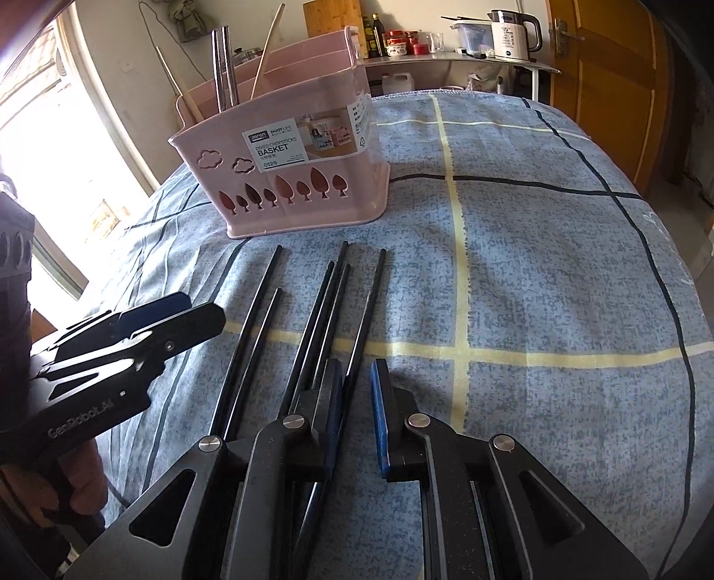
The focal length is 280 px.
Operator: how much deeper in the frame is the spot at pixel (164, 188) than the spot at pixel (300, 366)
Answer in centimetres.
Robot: The depth of the spot at pixel (164, 188) minus the depth of the spot at pixel (300, 366) comes out to 27.6 cm.
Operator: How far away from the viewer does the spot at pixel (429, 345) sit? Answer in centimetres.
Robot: The z-distance from the camera to the spot at pixel (429, 345) is 12.7 cm.
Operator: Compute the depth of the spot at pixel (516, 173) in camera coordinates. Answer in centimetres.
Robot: Along the camera's viewing axis, the spot at pixel (516, 173) is 19.1 cm out.
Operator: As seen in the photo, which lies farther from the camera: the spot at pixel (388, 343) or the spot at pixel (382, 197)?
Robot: Of the spot at pixel (388, 343) and the spot at pixel (382, 197), the one sitting further away is the spot at pixel (382, 197).
